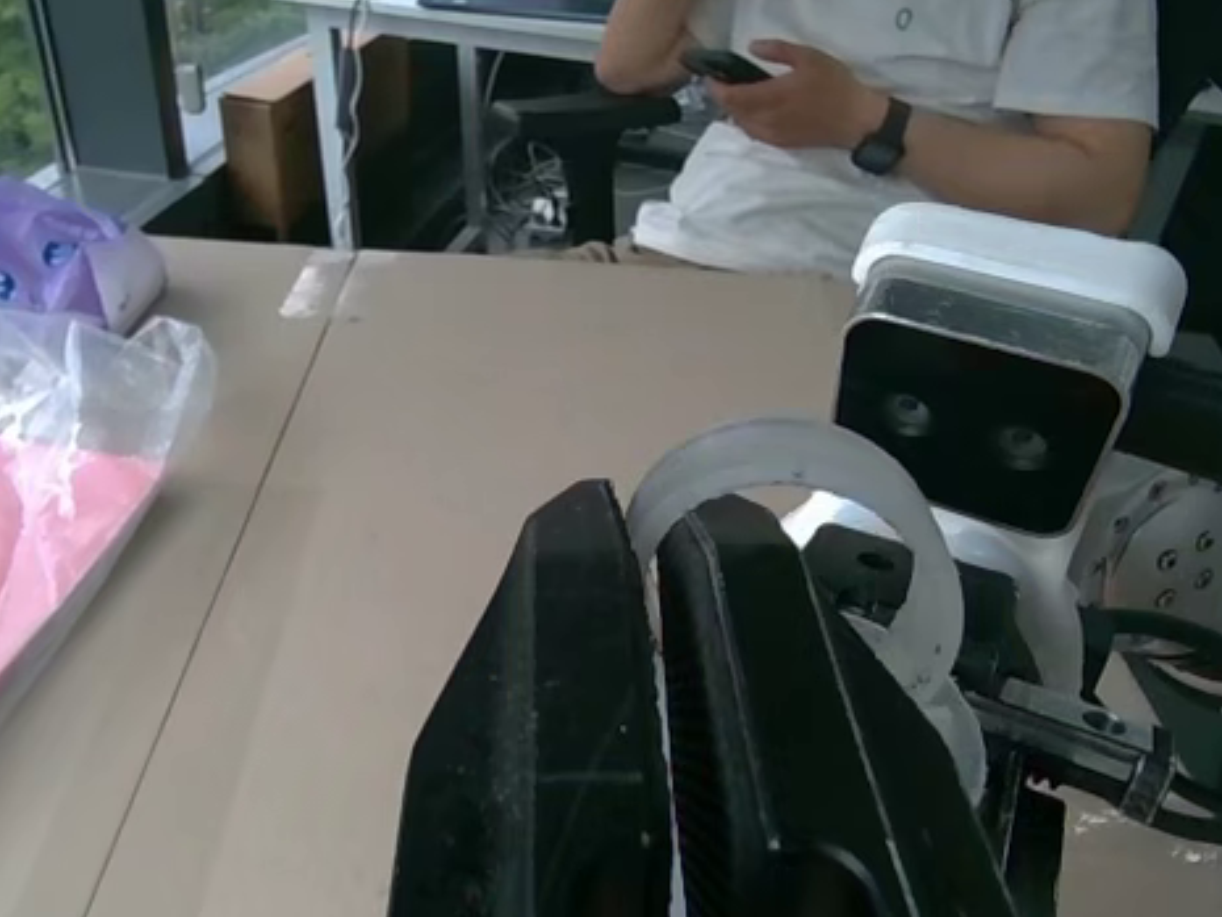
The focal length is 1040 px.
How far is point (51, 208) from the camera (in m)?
0.533
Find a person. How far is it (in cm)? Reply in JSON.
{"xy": [907, 32], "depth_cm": 98.6}
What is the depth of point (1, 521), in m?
0.411
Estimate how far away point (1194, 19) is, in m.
0.974
